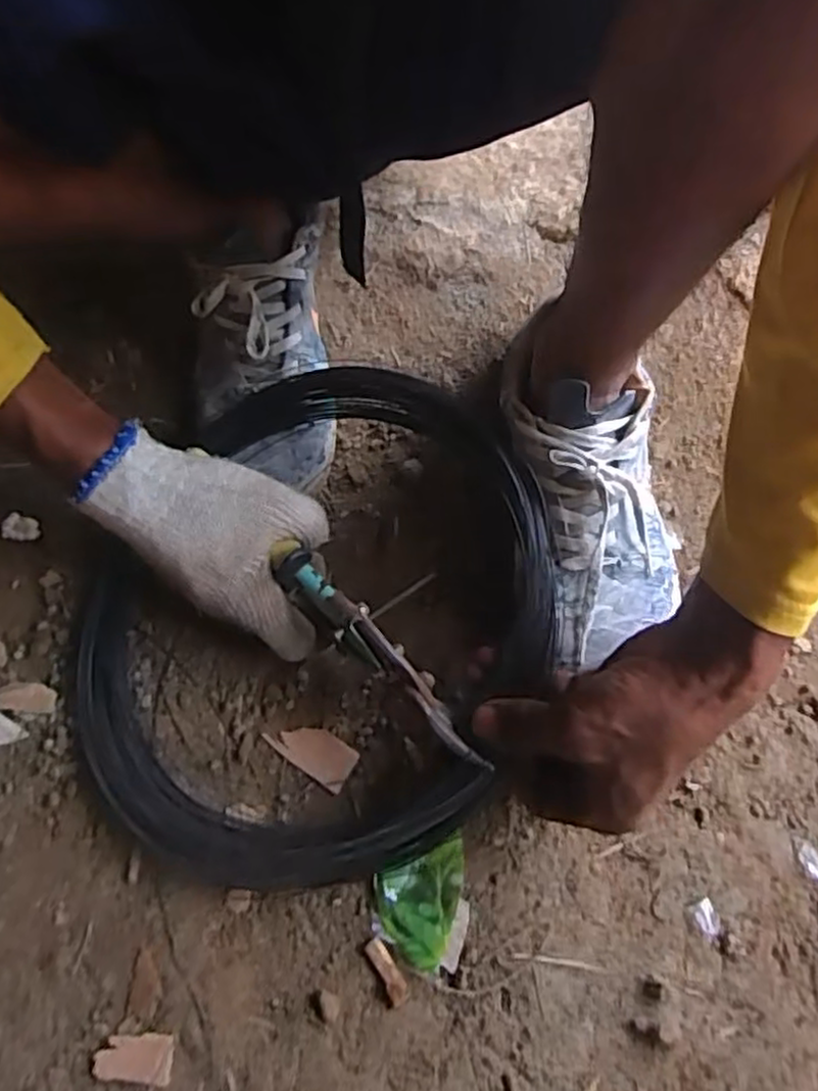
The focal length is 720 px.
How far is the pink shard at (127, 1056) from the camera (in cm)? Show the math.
Edge pixels: (91, 1059), (174, 1059)
True size ≈ 4.3 cm
Apparent size = 174 − 91 = 83 px
Distance from the camera = focal length × true size ÷ apparent size = 720 × 4.3 ÷ 83 = 37.3 cm
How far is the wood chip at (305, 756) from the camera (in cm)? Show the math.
Edge pixels: (263, 734), (341, 790)
True size ≈ 6.0 cm
Apparent size = √((341 − 263)² + (790 − 734)²) = 96 px
Distance from the camera = focal length × true size ÷ apparent size = 720 × 6.0 ÷ 96 = 45.0 cm
